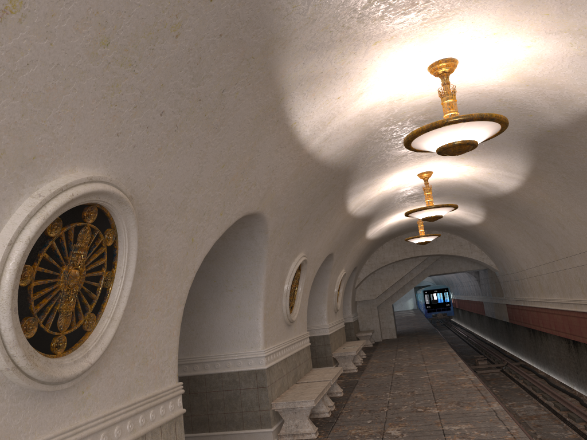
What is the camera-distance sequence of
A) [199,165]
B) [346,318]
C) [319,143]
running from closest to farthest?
[199,165] → [319,143] → [346,318]

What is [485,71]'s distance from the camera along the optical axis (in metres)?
5.39

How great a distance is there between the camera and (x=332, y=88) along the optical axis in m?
4.83

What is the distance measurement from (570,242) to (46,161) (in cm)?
1005

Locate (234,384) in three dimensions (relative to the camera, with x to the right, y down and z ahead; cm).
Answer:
(-81, 228, 703)

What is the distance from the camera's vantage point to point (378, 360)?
14.3 meters

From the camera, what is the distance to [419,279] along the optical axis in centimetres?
2119

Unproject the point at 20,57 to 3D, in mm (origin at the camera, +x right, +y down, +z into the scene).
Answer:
(-1149, -683, 2138)

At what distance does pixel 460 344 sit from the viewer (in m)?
26.6

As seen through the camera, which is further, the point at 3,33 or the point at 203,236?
the point at 203,236

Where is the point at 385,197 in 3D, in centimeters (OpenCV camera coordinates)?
(200, -49, 1104)

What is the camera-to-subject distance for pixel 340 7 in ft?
12.1

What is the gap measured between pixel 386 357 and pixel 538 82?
10789 millimetres

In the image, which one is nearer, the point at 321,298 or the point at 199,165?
the point at 199,165

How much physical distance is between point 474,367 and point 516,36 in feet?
48.2

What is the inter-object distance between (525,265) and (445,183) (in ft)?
17.2

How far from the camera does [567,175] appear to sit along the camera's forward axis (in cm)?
777

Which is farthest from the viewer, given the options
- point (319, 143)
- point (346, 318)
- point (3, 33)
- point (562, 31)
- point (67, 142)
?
point (346, 318)

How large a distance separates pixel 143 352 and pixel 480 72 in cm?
435

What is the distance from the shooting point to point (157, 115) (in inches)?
125

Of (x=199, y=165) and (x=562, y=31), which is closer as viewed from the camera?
(x=199, y=165)

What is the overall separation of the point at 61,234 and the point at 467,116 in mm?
3501

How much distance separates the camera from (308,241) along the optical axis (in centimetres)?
874
